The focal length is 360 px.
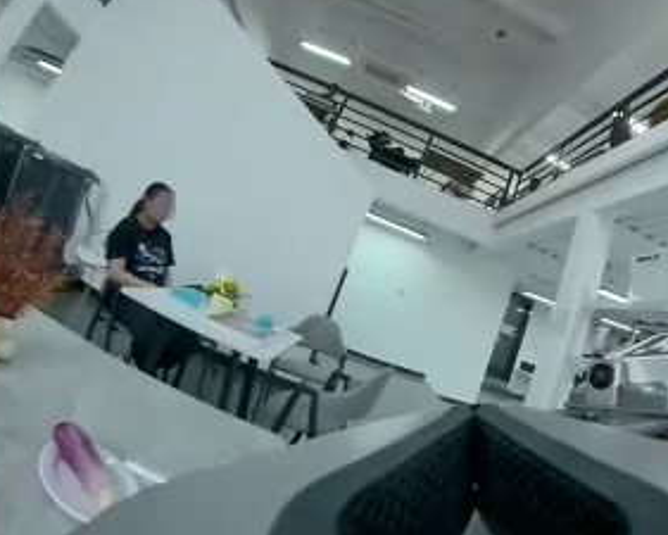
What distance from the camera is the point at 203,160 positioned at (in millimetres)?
3763

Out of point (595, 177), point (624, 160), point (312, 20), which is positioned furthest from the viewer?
point (312, 20)

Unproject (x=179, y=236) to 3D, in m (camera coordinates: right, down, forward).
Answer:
(-1.519, -0.280, 3.654)

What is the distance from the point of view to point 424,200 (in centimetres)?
529.8

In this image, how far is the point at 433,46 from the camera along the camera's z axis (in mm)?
6440

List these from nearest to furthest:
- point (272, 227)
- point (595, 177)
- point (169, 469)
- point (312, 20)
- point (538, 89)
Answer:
point (169, 469) < point (595, 177) < point (272, 227) < point (538, 89) < point (312, 20)

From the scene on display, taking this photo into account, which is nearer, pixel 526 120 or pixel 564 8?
pixel 564 8

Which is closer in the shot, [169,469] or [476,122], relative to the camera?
[169,469]

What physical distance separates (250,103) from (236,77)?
39.2 cm

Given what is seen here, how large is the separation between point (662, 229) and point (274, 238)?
4021mm

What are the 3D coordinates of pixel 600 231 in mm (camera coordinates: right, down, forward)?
(2304, -290, 2561)

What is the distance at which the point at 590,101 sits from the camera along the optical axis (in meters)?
4.679

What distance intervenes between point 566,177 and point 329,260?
2648 millimetres

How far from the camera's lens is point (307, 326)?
3.059 m

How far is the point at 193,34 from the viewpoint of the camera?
12.907 ft

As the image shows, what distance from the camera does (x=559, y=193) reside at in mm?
3227

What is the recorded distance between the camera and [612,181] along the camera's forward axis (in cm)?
234.4

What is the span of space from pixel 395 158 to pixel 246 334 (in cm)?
468.9

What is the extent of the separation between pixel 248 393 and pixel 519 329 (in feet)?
20.166

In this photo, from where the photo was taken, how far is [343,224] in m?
3.787

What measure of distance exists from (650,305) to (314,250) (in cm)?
300.2

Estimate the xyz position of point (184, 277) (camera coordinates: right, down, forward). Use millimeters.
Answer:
(-1440, 101, 3605)

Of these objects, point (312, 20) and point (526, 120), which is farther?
point (312, 20)
